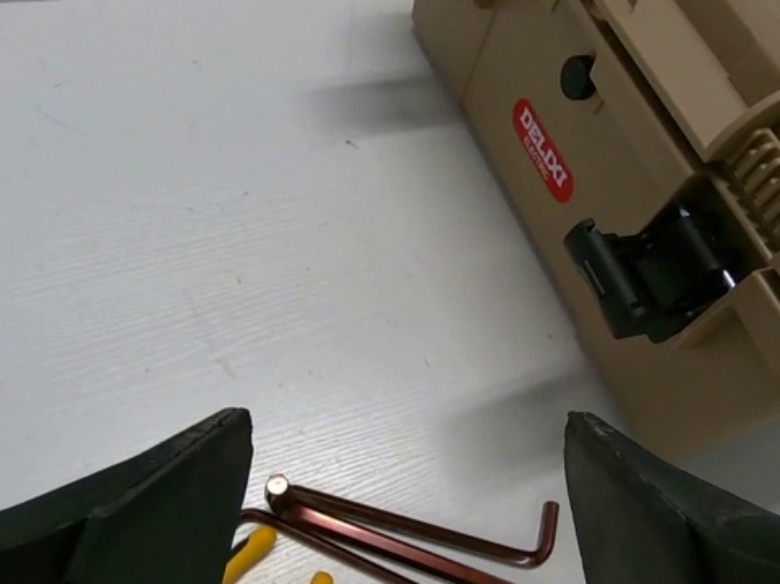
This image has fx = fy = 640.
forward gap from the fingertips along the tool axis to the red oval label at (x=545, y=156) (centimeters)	27.0
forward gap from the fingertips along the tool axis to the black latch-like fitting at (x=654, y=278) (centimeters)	13.2
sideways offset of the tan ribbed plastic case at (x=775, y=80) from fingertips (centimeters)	14.5 right
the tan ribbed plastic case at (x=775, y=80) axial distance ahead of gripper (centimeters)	16.7
